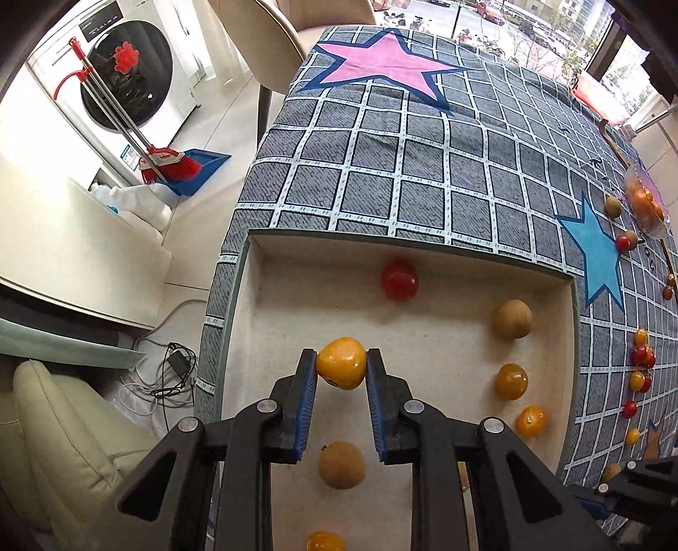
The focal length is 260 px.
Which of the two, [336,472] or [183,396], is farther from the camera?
[183,396]

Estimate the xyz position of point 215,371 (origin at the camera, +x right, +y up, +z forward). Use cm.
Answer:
(-7.9, -5.1, 14.4)

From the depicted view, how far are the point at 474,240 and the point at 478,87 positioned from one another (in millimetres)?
242

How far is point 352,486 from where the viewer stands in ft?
0.350

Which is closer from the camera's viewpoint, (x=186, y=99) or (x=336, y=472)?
(x=336, y=472)

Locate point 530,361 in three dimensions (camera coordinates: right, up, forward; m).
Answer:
(0.131, -0.051, 0.142)

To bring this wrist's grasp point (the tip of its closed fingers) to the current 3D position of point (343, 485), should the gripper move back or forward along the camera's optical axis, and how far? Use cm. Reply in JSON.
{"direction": "back", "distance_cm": 2.6}

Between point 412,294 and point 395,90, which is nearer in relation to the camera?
point 412,294

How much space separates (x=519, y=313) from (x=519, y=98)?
0.329 metres

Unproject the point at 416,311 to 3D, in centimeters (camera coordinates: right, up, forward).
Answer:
(4.5, -1.3, 15.2)

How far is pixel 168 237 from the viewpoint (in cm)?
78.4

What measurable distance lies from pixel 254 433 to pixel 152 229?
3.097 feet

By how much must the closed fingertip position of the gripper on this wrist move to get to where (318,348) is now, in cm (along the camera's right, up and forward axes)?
(-1.3, 0.1, 1.6)

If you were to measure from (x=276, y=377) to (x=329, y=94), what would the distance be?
249 millimetres

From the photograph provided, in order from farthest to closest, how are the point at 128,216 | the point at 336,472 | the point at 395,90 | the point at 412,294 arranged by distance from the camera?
the point at 128,216, the point at 395,90, the point at 412,294, the point at 336,472

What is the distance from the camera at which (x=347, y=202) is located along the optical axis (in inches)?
6.89

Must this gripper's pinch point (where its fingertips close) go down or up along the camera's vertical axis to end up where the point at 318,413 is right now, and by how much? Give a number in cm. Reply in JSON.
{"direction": "down", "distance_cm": 3.6}

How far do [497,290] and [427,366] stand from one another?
7.1 cm

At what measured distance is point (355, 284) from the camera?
0.510 feet

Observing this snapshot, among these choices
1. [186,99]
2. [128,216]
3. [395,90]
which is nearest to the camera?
[395,90]

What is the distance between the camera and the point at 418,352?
0.145m

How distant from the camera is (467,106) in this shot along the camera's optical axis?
205 mm

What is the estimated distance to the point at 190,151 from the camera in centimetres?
88.6

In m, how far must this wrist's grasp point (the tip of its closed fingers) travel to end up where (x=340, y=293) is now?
0.040

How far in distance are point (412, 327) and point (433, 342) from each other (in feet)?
0.052

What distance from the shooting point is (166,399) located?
0.638m

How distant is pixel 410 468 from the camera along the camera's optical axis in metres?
0.125
